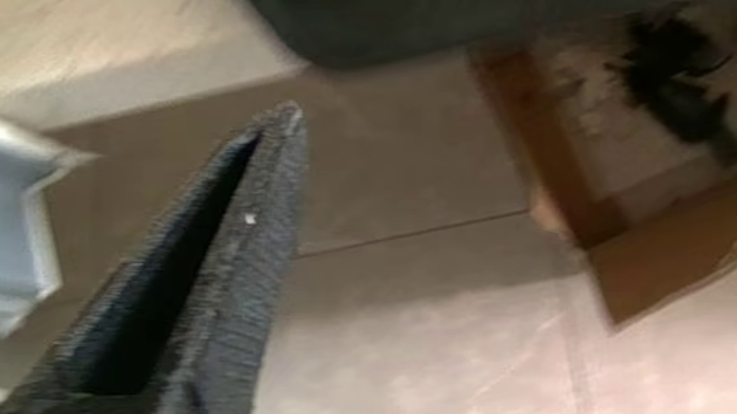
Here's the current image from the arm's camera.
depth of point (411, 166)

1175 mm

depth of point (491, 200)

1138 mm

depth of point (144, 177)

1321 mm

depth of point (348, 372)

1158 mm

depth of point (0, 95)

348 mm

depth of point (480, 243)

1136 mm

